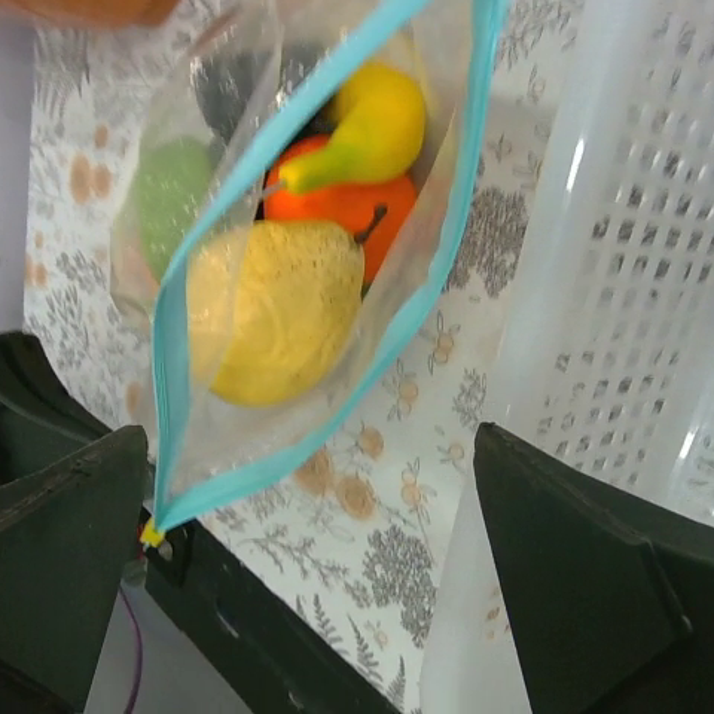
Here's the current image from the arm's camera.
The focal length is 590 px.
**Is the yellow speckled fruit @ 274,342 positioned to the left or right of the gripper in this frame?**
Left

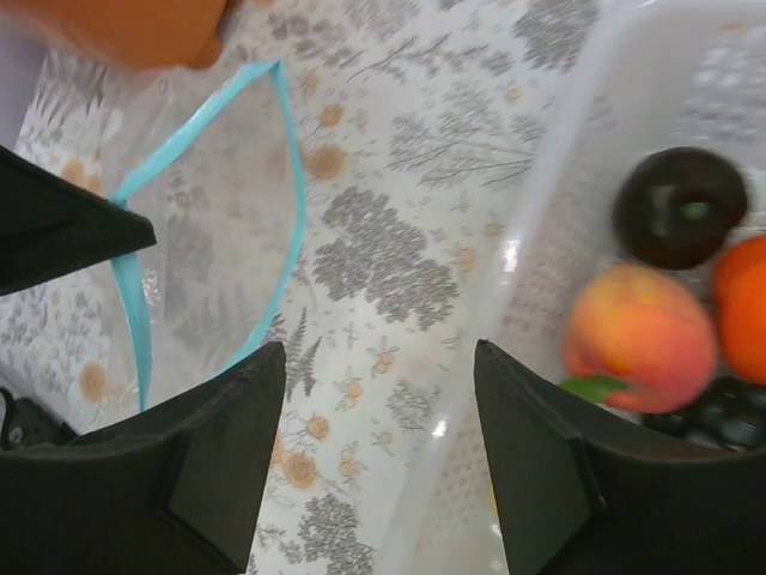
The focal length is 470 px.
**Is the peach @ 639,330 positioned to the left or right of the gripper in this frame?**
Right

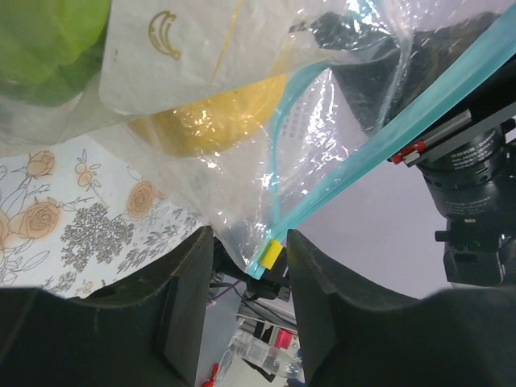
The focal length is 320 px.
**Is the speckled yellow lemon positioned to the left or right of the gripper in this frame?**
Left

